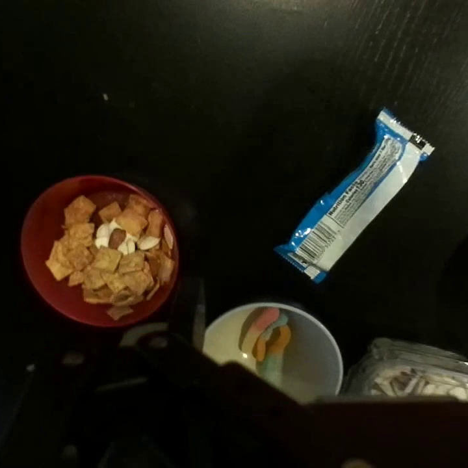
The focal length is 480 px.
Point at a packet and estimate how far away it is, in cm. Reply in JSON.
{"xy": [347, 208], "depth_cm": 36.8}
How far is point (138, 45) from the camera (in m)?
0.359
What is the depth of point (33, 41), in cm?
36.1
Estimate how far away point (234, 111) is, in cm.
36.9
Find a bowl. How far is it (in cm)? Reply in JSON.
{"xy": [38, 247], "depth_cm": 37.2}
